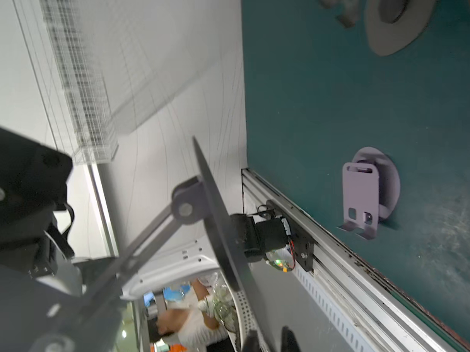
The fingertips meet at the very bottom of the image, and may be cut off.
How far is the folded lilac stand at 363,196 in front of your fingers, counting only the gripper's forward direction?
Around 225 mm
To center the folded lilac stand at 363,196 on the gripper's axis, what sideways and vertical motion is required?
113 mm to the right, then 54 mm down
